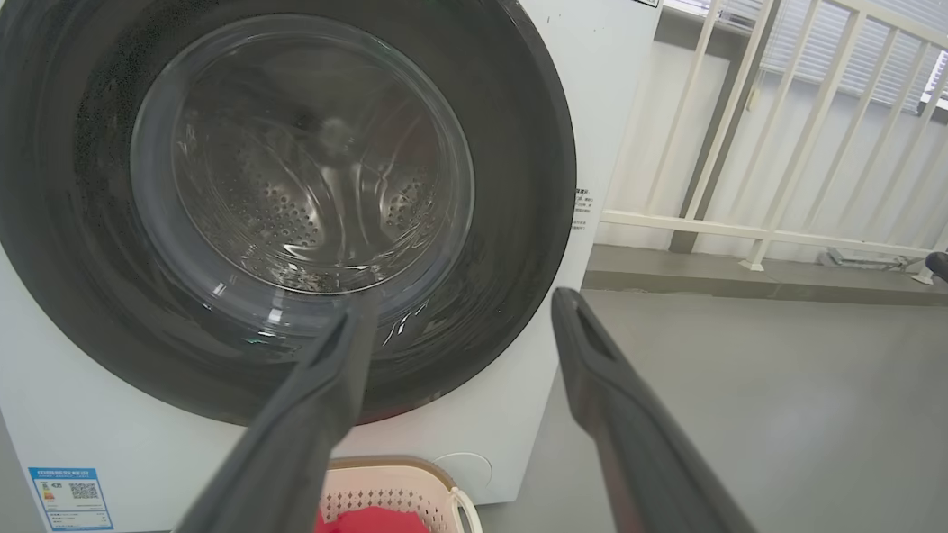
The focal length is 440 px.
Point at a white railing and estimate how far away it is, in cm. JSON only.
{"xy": [856, 232], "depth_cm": 189.7}
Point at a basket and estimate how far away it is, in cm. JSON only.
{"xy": [403, 484], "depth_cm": 54.8}
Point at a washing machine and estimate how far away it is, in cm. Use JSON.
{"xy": [272, 112], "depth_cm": 39.5}
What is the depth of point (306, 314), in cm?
47.5
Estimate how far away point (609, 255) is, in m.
1.618
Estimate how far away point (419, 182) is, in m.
0.444
